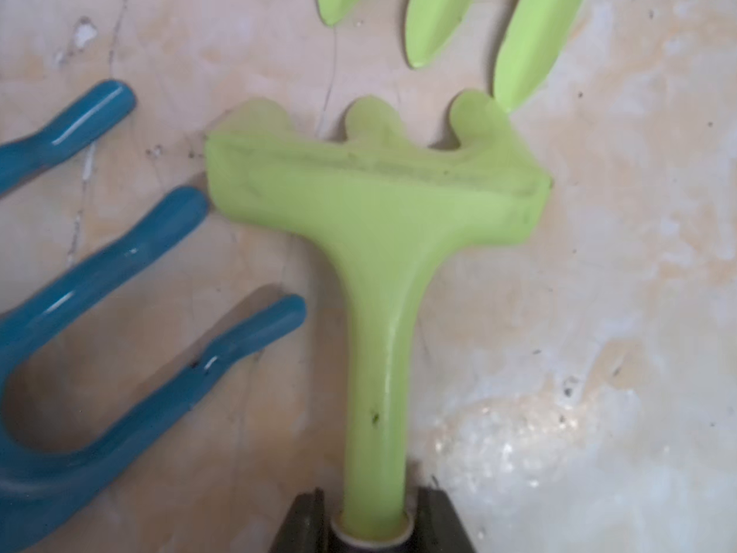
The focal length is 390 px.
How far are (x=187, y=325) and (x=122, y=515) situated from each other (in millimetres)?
45

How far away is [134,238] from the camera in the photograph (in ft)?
0.32

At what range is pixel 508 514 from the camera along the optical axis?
0.10 meters

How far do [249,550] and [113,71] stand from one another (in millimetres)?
120

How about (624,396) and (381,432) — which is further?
(624,396)

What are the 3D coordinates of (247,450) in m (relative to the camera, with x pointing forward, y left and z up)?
(0.097, 0.030, -0.041)

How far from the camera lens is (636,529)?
10.3 centimetres

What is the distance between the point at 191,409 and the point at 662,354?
126 mm

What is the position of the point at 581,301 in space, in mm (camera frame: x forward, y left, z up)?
(108, -59, -7)

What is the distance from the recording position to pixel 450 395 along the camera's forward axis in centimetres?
10.3

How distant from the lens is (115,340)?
97mm

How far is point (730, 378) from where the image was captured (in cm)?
10.9

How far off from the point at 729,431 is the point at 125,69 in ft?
0.61

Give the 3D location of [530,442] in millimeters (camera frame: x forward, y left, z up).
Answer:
(103, -43, -41)

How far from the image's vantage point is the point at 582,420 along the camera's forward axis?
10.5 centimetres

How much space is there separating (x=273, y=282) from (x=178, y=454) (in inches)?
1.82

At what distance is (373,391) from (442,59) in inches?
3.49

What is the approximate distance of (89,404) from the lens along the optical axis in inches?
3.76

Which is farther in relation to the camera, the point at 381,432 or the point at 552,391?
the point at 552,391

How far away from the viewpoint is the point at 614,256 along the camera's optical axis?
11.1 centimetres

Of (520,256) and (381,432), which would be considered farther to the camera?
(520,256)
